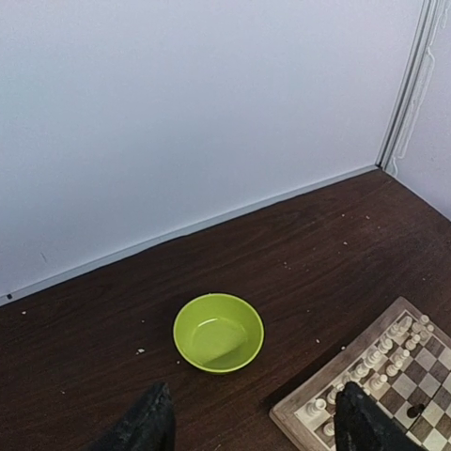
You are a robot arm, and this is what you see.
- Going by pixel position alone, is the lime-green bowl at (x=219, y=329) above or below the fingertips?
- above
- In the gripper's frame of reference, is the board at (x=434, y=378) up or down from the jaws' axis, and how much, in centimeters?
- 25.4 cm down
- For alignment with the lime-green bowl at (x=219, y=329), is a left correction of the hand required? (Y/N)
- Y
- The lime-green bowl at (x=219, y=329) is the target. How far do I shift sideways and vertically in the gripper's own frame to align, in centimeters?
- 4.9 cm left, 20.7 cm down
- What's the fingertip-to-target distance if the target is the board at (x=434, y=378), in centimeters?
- about 41.1 cm
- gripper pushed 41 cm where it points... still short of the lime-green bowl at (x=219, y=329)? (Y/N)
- N
